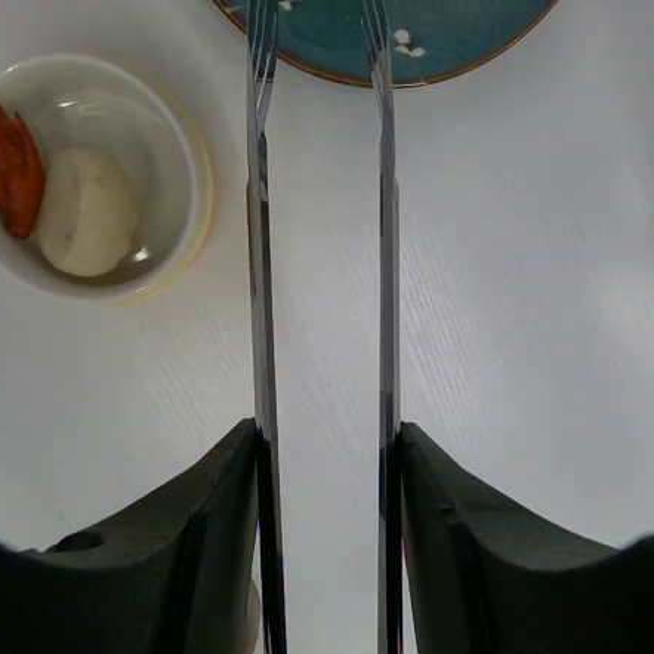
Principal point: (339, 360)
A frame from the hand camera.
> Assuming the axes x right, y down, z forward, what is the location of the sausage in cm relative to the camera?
(-15.1, -9.1, 26.3)
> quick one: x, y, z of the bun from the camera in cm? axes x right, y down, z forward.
(-11.5, -6.7, 25.8)
